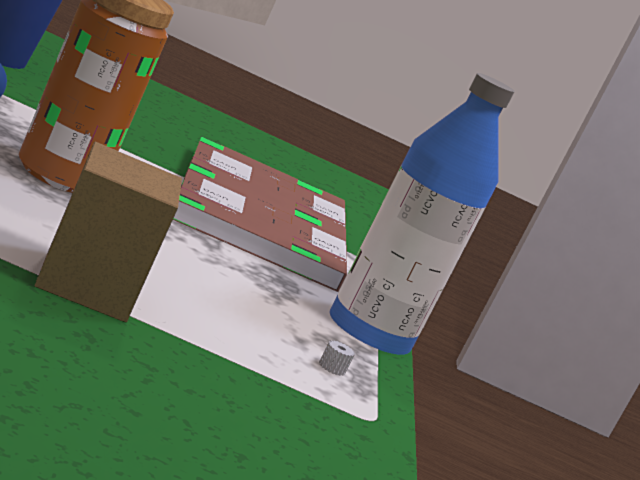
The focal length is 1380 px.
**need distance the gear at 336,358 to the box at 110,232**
186 millimetres

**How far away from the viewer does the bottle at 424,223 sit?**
988 millimetres

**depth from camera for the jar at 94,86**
998 millimetres

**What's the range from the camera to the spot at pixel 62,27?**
4832 millimetres

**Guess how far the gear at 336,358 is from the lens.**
930 millimetres

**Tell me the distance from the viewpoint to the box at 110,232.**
838 millimetres

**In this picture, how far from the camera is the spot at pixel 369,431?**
873 millimetres

